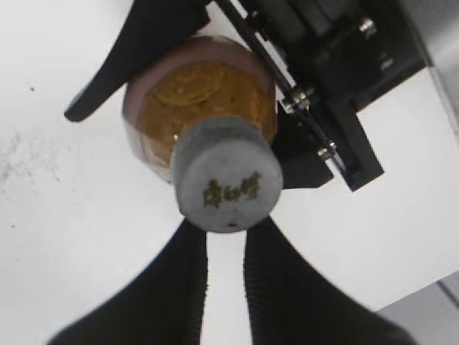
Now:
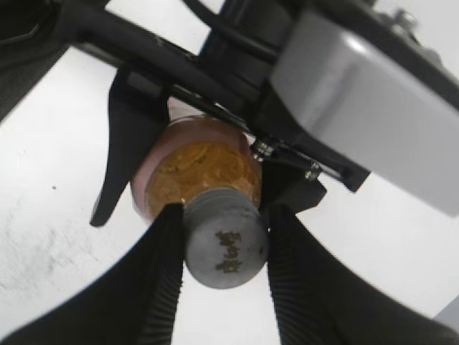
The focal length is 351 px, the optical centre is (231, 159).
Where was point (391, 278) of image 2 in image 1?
hidden
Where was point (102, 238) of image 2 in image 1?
[70, 158]
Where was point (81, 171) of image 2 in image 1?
[67, 81]
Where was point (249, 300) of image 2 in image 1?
hidden
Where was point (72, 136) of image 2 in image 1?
[67, 40]
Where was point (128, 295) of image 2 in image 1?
on the gripper
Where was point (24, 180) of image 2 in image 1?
[1, 71]
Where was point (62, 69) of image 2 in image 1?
out of view
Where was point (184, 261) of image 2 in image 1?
on the gripper
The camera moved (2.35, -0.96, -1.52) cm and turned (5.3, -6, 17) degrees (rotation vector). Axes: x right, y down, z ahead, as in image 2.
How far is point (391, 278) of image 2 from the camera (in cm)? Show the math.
Same point in image 1: hidden, so can't triangulate
Estimated depth: about 43.0 cm
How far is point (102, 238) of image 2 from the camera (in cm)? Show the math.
Same point in image 1: (70, 158)
Lens distortion: small
Corrected for the turn = (70, 158) rotated by (-5.3, 6, -17) degrees = (122, 230)
Disparity in x = 122 - 102 = 20 px
Pixels from centre = 122 - 231 = -109 px
Depth = (focal length * move right - pixels from centre * move ahead) / disparity = (351 * 2.35 - (-109) * (-1.52)) / 20 = (824.85 - 165.68) / 20 = 659.17 / 20 = 33.0 cm
